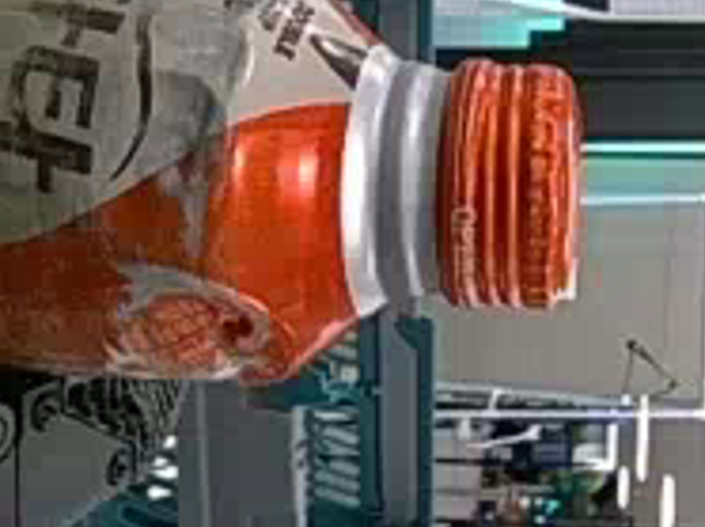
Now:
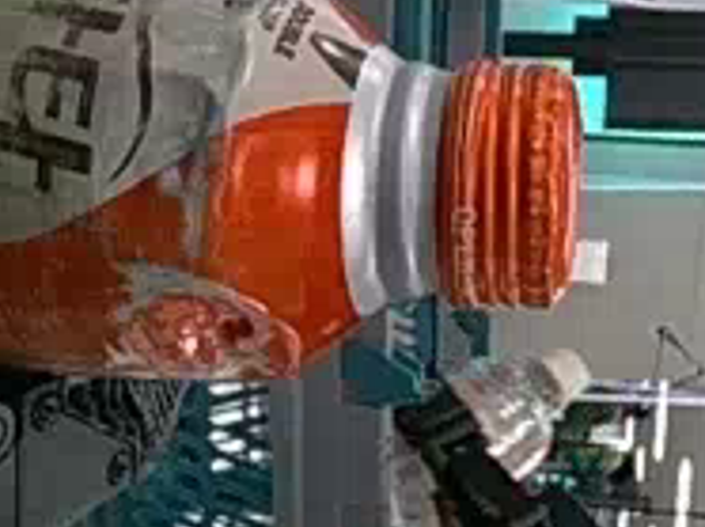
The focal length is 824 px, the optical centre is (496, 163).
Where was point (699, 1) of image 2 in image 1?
[651, 12]
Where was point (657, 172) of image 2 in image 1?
[621, 185]
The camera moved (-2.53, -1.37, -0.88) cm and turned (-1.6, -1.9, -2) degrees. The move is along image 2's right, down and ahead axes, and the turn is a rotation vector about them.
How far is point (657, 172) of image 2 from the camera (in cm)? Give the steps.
In image 1: (621, 185)
Lens distortion: small
Without the rotation = (621, 185) rotated by (1.6, 1.9, 2) degrees = (649, 167)
Shift in x = 649 - 657 = -8 px, too small to triangulate
Depth by eye ≈ 235.1 cm
